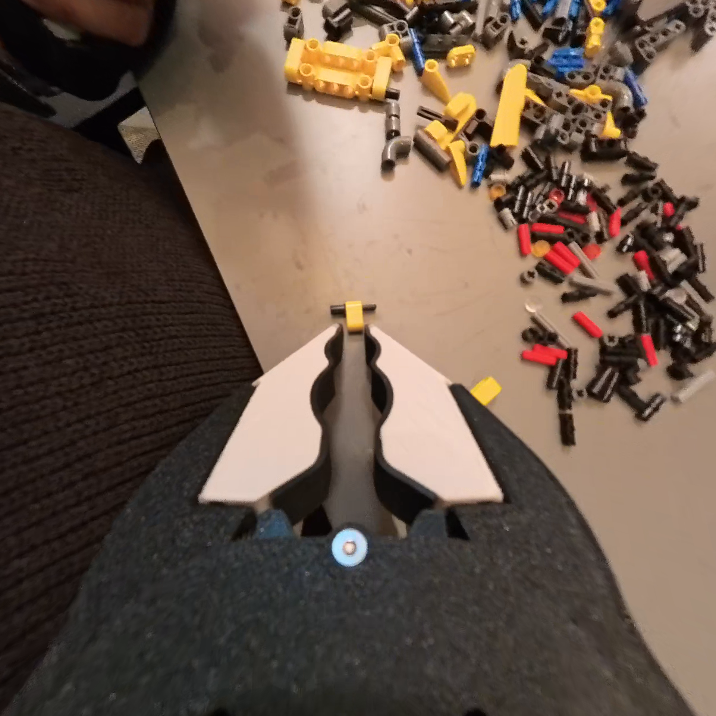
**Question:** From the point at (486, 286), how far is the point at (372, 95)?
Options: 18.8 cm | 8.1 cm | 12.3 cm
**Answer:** 12.3 cm

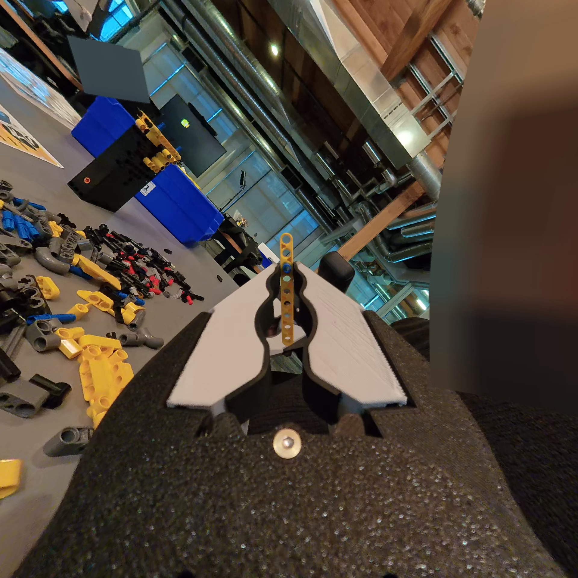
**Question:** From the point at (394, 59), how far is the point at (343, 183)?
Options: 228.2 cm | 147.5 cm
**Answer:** 228.2 cm

